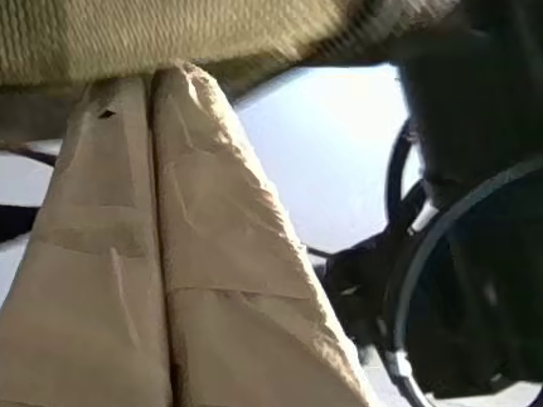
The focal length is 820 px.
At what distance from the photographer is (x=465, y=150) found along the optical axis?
0.29 meters

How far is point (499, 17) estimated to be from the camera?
0.27 metres

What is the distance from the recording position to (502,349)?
31.5 centimetres

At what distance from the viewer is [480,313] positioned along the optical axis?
1.031ft

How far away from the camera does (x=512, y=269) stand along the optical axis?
30.3 centimetres

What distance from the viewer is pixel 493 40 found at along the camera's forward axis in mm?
270

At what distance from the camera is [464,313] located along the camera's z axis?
31.9cm
